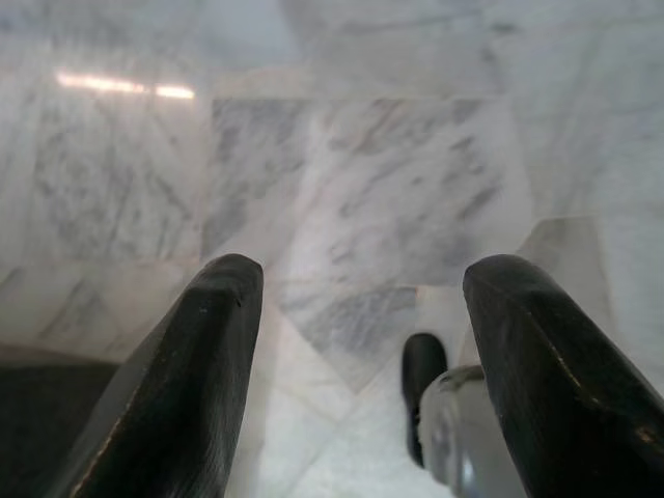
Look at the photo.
Can you tell how far point (330, 153) is from the camera in mm? No need to be exact.
=> Around 694 millimetres
For this image, determine the depth of point (304, 71). In mm, please. No need to be exact.
=> Around 717 millimetres
What's the camera's distance to point (374, 230) in mm? No need to be exact.
=> Around 673 millimetres
distance from camera to point (380, 220) in mm? No need to be exact.
=> Around 674 millimetres
If I'm looking through this camera, how far away is point (84, 259) in mm? No need to be exact.
=> Around 721 millimetres
Distance of point (289, 220) from the lens in mm? No need to be exact.
=> Around 689 millimetres
